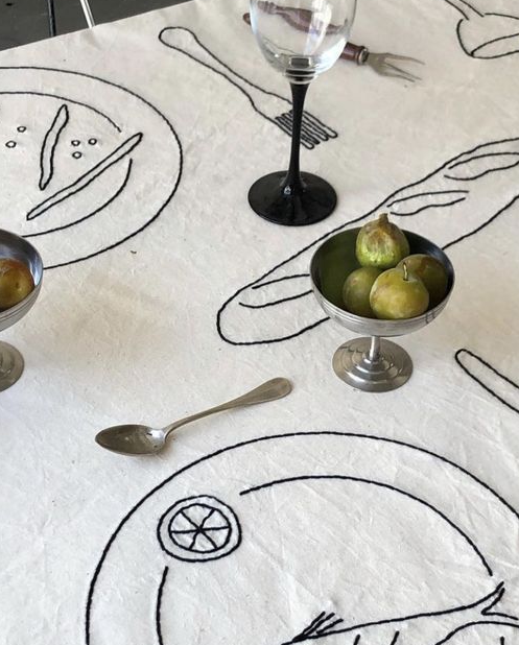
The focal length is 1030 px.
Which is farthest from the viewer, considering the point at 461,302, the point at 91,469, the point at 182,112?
the point at 182,112

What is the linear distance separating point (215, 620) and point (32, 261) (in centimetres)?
36

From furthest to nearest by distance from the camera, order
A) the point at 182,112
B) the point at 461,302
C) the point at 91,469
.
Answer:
the point at 182,112, the point at 461,302, the point at 91,469

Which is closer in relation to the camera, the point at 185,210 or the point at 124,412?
the point at 124,412

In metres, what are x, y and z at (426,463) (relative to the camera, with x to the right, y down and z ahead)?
(0.14, 0.12, 0.86)

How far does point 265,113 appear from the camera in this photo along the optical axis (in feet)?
4.10

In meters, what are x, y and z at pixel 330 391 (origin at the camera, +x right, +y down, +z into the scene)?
(0.06, 0.06, 0.92)

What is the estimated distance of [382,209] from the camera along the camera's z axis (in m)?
1.12

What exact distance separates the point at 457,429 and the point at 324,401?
120mm

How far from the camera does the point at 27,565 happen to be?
777 mm

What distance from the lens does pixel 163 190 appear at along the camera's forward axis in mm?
1130

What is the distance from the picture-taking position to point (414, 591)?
0.77 m

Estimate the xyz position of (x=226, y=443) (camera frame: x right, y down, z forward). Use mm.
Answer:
(-29, 103, 875)

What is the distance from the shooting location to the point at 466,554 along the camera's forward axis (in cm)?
80

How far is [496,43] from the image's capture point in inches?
54.2

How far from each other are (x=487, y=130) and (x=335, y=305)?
47 centimetres

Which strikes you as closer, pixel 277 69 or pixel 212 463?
pixel 212 463

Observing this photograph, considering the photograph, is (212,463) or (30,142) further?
(30,142)

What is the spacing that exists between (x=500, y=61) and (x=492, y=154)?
0.21 metres

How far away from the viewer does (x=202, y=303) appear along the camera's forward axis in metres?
1.00

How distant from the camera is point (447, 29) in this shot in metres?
1.40

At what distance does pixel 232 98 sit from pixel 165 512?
62 cm

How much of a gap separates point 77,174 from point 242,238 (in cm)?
21
